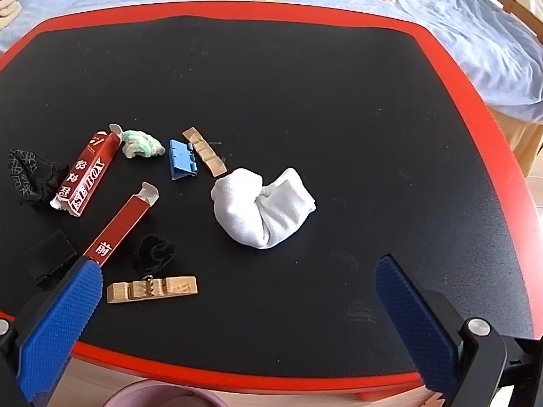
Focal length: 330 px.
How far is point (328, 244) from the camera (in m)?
0.215
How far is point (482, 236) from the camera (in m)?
0.205
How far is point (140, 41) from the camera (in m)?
0.419
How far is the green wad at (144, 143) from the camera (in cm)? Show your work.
Actual size: about 3.3 cm
Endpoints: (122, 144), (161, 143)
Apparent size = sqrt((161 - 122)^2 + (144 - 143)^2) = 39 px
Depth = focal length * actual size / apparent size = 330 * 3.3 / 39 = 27.9 cm
